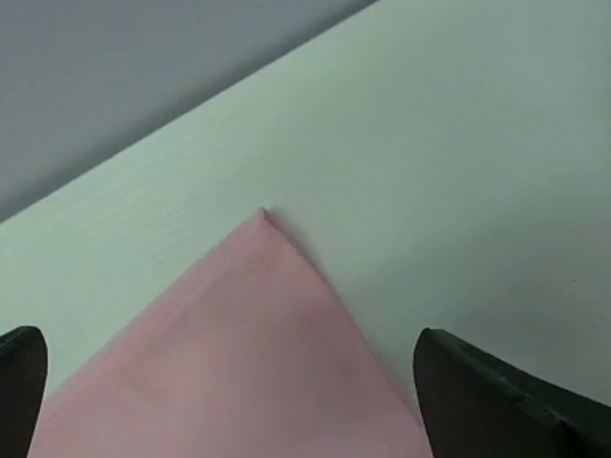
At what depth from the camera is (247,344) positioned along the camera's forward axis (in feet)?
0.745

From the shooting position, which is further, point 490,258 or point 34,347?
point 490,258

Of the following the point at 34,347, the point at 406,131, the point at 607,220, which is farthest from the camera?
the point at 406,131

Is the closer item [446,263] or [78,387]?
[446,263]

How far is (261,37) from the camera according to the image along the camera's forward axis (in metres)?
0.243

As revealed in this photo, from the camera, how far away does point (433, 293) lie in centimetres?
21.7

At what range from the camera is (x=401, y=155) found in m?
0.230

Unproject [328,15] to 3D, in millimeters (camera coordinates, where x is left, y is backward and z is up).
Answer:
(-8, -248, 83)

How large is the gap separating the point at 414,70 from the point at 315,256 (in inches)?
3.01

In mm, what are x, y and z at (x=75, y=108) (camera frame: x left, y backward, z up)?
(87, -230, 46)

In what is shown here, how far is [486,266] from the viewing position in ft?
0.707

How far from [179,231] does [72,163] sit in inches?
2.40

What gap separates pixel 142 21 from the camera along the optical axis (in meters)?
0.205

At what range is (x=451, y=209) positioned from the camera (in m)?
0.222

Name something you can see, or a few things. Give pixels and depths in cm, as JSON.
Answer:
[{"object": "back wall", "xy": [42, 34], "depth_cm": 18.8}]

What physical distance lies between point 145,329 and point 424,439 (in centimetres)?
10.9

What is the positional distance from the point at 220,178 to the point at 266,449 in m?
0.103

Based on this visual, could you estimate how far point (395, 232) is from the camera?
225 mm
